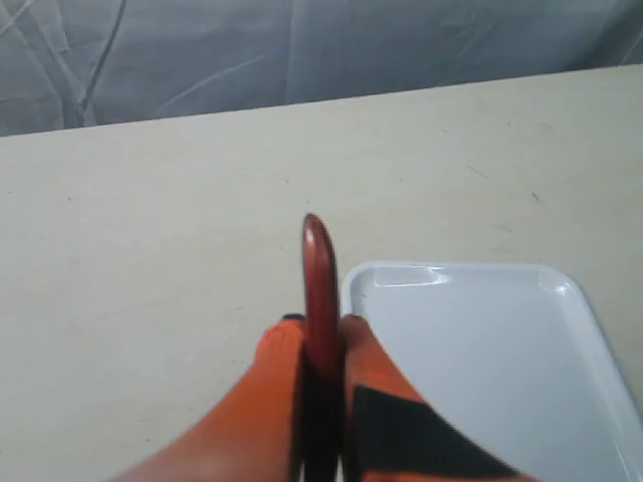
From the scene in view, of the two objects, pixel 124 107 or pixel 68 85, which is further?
pixel 124 107

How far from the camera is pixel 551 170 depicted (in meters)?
0.509

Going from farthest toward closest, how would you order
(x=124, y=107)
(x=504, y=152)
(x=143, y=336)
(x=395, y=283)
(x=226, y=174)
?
(x=124, y=107) → (x=504, y=152) → (x=226, y=174) → (x=395, y=283) → (x=143, y=336)

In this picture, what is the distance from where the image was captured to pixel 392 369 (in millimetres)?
91

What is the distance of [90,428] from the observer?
0.979 ft

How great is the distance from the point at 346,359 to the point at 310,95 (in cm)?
59.8

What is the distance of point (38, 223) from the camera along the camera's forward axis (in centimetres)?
38.2

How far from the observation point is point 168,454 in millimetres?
64

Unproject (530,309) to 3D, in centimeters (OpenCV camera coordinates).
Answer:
(16.6, 7.2, 39.2)

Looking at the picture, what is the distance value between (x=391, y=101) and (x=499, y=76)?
0.920 ft

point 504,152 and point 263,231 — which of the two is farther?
point 504,152

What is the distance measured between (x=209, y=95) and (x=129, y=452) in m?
0.433

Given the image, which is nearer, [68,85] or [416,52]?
[68,85]

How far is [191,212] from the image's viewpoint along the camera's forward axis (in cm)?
41.0

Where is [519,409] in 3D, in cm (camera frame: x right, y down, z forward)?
(13.5, 12.9, 33.8)

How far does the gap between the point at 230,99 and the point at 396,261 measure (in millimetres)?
340

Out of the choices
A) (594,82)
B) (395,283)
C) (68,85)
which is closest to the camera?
(395,283)

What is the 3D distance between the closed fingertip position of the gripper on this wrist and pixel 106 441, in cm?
23.9

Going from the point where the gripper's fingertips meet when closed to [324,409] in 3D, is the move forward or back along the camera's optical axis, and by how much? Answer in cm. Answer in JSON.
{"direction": "back", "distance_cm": 2.6}

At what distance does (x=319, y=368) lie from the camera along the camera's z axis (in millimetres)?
91

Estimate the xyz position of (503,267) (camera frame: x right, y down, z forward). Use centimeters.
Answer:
(15.1, 4.0, 40.8)

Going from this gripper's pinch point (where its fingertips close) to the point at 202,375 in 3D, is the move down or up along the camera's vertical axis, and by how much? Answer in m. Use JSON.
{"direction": "down", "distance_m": 0.071}

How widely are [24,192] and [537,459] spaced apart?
0.420m

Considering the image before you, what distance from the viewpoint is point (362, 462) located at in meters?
0.062

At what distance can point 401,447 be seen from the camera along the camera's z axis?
6.7cm

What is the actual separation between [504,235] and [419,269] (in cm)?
10.0

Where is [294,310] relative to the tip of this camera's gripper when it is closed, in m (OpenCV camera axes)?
(-0.020, 0.036, 0.246)
